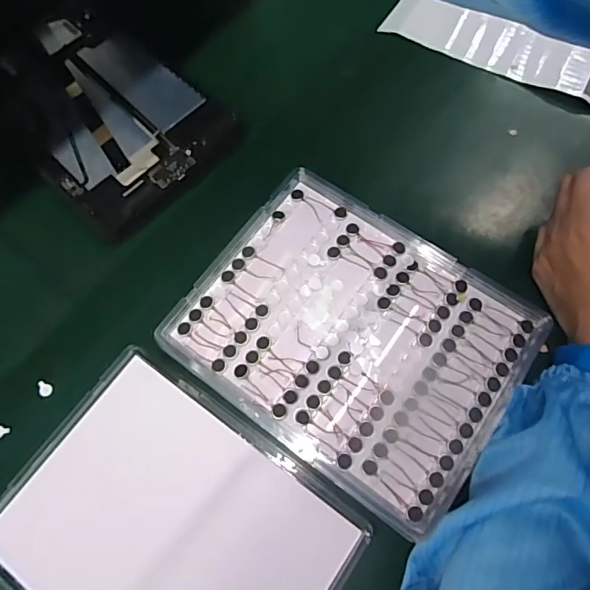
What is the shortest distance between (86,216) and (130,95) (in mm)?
123

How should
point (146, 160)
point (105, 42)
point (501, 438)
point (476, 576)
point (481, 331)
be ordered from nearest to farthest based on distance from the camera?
point (476, 576)
point (501, 438)
point (481, 331)
point (146, 160)
point (105, 42)

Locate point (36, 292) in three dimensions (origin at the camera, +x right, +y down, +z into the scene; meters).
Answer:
(-0.208, -0.002, 0.388)

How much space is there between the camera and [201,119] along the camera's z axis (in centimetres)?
42.7

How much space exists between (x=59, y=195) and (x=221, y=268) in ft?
0.548

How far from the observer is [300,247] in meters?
0.354

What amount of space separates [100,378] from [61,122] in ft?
0.786

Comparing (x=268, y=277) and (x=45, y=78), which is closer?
(x=268, y=277)

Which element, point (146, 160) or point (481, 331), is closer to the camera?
point (481, 331)

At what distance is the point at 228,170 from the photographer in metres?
0.415

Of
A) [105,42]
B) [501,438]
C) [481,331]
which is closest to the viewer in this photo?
[501,438]

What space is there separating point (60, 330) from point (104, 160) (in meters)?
0.147

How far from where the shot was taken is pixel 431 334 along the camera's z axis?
32.7 cm

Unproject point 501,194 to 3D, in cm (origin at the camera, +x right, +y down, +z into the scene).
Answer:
(18.1, -8.8, 42.1)

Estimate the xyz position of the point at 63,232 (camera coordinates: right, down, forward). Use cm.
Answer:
(-19.2, -5.2, 39.8)

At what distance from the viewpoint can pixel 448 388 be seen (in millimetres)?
316

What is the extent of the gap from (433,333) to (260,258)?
0.435ft

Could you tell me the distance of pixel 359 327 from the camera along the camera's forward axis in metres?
0.332

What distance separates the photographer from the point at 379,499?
0.296 meters

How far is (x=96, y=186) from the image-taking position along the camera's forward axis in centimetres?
40.4

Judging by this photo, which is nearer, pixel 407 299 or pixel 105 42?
pixel 407 299

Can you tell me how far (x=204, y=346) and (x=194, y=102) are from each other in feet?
0.762

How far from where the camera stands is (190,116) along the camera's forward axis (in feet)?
1.401
